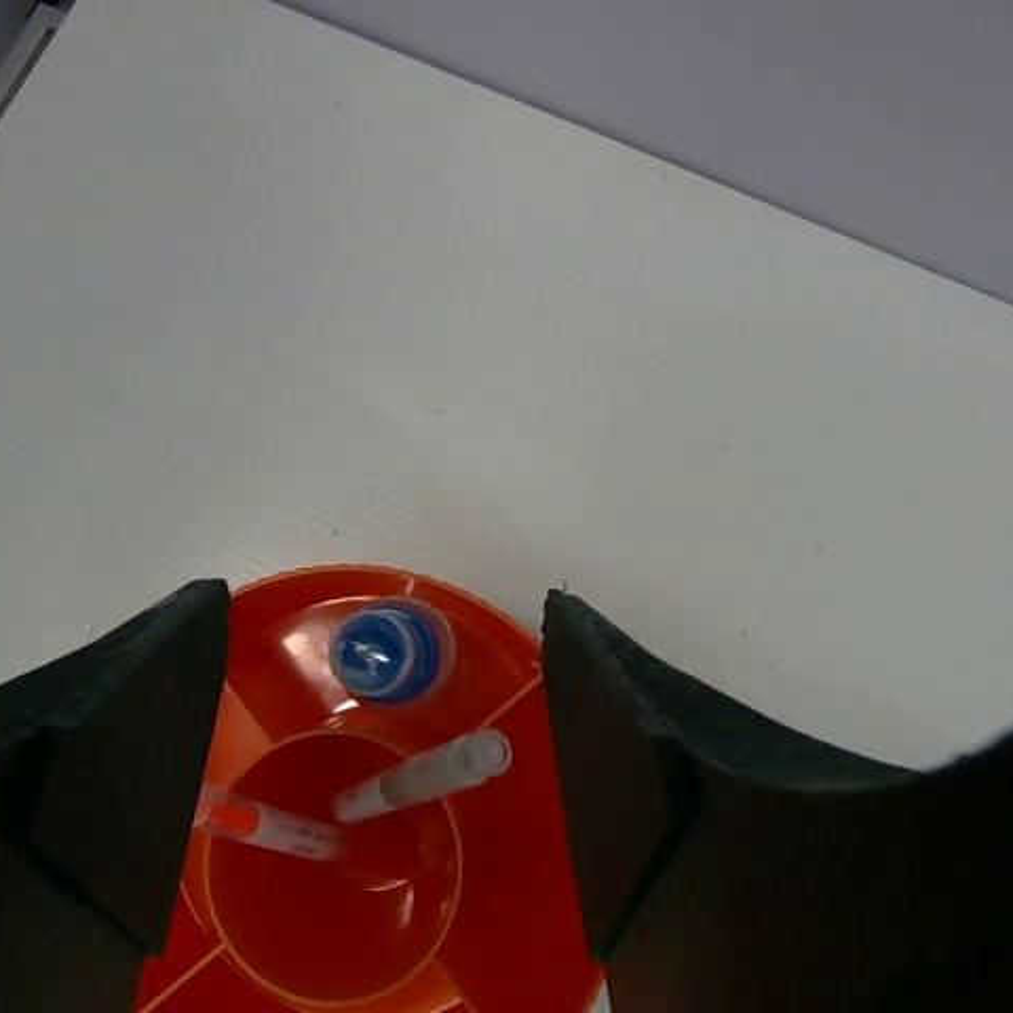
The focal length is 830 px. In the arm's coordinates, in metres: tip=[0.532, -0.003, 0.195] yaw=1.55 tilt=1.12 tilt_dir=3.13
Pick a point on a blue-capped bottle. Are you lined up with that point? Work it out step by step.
Blue-capped bottle: pixel (393, 653)
Where the gripper would land if lowered straight down: (384, 617)
Error right in the picture ≈ 0.001 m
Error up in the picture ≈ -0.007 m
Picture right, in the arm's axes = (cos(yaw), sin(yaw)) = (cos(1.55), sin(1.55)) = (0.021, 1.000)
Picture up, in the arm's axes = (-sin(yaw), cos(yaw)) = (-1.000, 0.021)
Move = error right · picture right + error up · picture up = 0.001 · (0.021, 1.000) + (-0.007) · (-1.000, 0.021) = (0.007, 0.001) m
Goal = tip + move = (0.532, -0.003) + (0.007, 0.001) = (0.539, -0.002) m
Distance to move = √(0.007² + 0.001²) = 0.007 m
Lined up (within 0.02 m)? 0.007 < 0.02, so yes
